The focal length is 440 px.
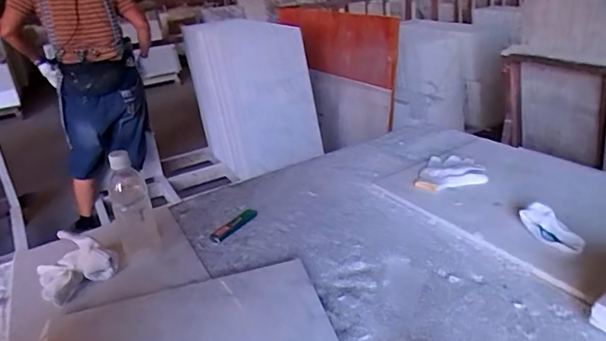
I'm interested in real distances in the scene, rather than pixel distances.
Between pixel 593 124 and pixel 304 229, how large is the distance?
166.2 cm

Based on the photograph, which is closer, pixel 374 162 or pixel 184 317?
pixel 184 317

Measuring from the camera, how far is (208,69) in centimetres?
261.4

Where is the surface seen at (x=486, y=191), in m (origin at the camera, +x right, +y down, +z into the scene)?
(0.381, 0.043, 0.913)

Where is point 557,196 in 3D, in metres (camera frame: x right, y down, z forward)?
(0.522, 0.054, 0.900)

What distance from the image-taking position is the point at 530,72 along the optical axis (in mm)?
1819

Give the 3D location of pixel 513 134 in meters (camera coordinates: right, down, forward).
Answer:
(1.152, -0.196, 2.403)

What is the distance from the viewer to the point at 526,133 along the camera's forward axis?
2.31 metres

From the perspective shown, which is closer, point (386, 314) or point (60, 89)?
point (386, 314)

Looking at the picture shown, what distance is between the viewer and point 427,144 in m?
1.20

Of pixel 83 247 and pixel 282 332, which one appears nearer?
pixel 282 332

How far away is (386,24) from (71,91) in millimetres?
1580

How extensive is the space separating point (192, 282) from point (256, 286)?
0.12 metres

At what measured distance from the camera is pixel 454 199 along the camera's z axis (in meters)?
0.91

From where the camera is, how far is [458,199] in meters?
0.90

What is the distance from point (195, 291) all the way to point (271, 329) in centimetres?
14.8

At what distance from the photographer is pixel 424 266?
0.74 metres

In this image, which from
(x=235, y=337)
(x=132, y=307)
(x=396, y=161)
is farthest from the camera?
(x=396, y=161)

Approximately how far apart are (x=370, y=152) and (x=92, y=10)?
153.0 cm

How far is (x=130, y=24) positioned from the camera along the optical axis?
7.112 feet

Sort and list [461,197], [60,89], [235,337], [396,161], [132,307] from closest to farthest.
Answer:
[235,337], [132,307], [461,197], [396,161], [60,89]

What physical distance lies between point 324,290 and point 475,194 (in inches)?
16.01

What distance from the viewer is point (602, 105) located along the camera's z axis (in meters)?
1.76
